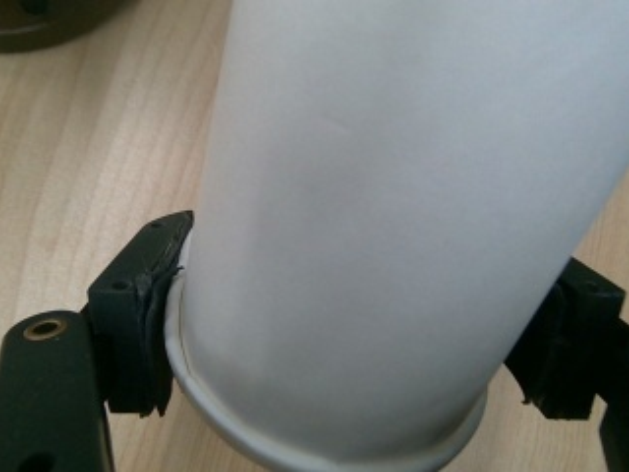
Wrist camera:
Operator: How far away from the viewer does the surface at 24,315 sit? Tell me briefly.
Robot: The surface at 24,315 lies at roughly 0.13 m from the camera.
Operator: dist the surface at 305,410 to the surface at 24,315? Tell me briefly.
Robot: The 3D distance between the surface at 305,410 and the surface at 24,315 comes to 0.11 m.
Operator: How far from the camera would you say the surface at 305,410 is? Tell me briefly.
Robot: Along the camera's viewing axis, the surface at 305,410 is 0.07 m out.
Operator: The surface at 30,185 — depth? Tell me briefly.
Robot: Along the camera's viewing axis, the surface at 30,185 is 0.14 m out.
